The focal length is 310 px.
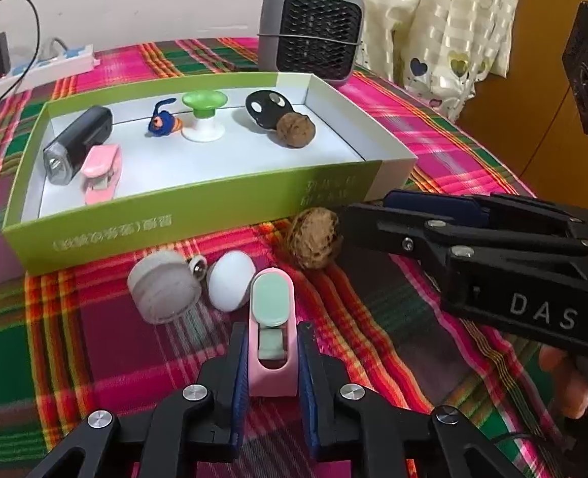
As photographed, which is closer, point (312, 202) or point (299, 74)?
point (312, 202)

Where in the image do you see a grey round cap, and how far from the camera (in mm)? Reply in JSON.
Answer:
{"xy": [162, 287], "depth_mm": 106}

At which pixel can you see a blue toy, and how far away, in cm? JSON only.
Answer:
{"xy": [162, 121], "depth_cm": 19.8}

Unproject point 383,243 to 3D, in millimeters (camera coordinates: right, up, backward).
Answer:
(36, -2, -123)

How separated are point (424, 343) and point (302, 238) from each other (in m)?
0.080

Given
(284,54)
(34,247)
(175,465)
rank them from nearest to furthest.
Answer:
(175,465), (34,247), (284,54)

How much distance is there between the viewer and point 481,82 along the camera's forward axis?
0.819 m

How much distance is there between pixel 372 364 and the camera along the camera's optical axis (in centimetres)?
12.7

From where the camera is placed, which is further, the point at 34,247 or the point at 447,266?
the point at 34,247

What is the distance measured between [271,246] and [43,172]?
0.526 ft

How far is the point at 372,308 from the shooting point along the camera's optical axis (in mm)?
148

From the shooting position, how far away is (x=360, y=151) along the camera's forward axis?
0.786 feet

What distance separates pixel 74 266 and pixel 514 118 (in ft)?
3.707

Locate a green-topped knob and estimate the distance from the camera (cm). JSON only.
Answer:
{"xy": [203, 112], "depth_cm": 20.2}

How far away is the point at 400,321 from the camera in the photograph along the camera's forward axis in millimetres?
146

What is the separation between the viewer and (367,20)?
0.599 m

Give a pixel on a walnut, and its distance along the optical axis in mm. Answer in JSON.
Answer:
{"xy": [314, 237], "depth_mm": 140}

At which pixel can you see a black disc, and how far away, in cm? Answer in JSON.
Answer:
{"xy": [266, 104], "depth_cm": 23.3}

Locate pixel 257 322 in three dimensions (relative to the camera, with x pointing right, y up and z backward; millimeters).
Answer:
(-13, -30, -108)

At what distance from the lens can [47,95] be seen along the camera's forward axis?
0.245 metres

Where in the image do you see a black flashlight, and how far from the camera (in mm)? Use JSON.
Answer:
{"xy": [75, 142], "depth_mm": 152}

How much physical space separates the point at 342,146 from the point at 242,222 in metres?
0.128

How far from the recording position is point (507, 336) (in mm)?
153
